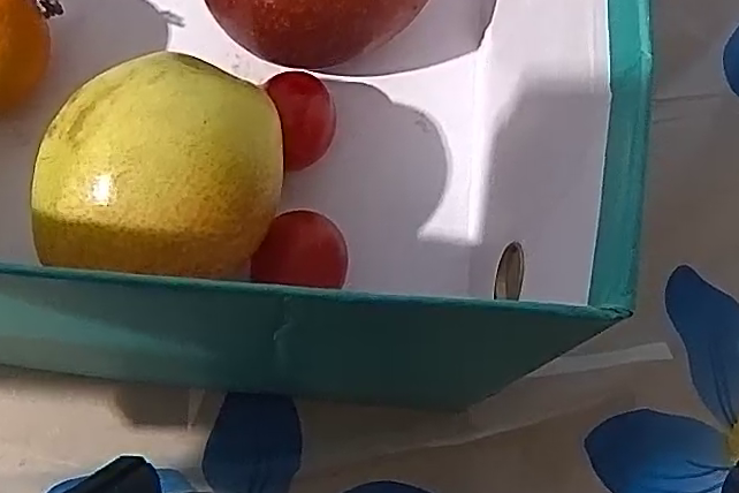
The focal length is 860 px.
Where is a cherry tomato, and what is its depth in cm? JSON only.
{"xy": [315, 126], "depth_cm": 22.6}
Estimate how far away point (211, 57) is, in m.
0.242
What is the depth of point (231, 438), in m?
0.214
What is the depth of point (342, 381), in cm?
19.0
